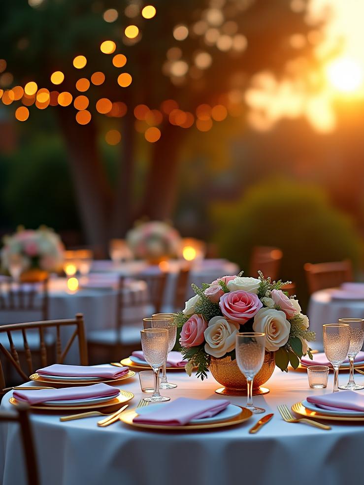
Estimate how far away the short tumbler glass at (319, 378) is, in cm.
258.2
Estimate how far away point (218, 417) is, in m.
2.13
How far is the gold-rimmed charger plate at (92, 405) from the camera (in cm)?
226.4
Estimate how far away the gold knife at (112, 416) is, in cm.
212.5
